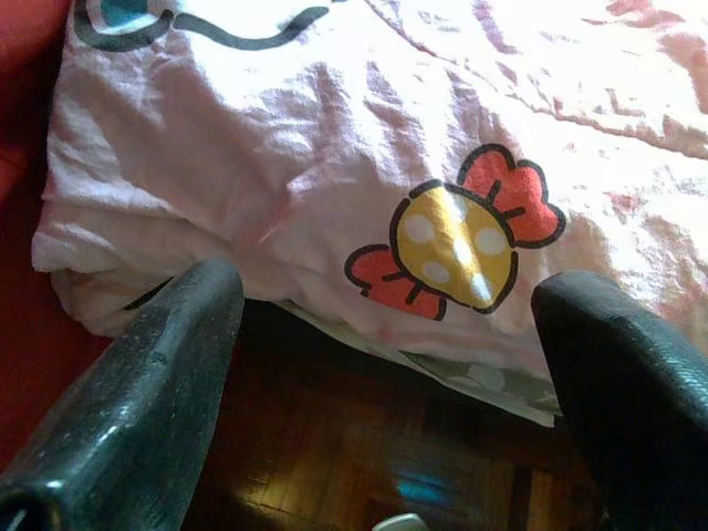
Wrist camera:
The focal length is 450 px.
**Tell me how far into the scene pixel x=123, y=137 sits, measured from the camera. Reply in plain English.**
24.2 cm.

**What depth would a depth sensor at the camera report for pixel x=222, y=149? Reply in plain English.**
Maybe 23.3 cm.

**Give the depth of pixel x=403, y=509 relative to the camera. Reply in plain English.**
Its depth is about 55.5 cm.

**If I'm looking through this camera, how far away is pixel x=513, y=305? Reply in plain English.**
The depth is 22.3 cm.

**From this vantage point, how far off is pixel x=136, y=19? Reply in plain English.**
I'd estimate 23.7 cm.

